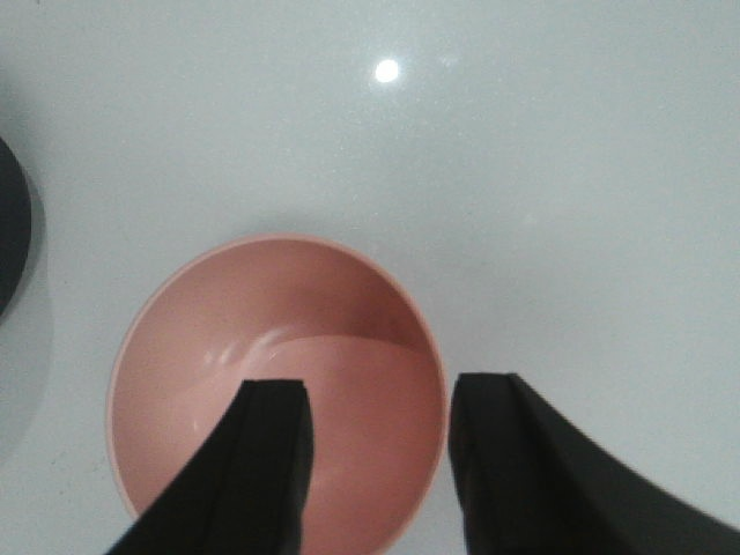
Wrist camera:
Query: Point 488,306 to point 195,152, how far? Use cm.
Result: ~17.6cm
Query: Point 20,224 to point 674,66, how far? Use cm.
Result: ~34.6cm
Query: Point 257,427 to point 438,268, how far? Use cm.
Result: ~19.2cm
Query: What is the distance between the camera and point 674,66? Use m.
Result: ~0.279m
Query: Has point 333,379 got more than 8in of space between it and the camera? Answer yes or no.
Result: yes
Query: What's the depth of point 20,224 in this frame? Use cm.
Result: ~31.0cm
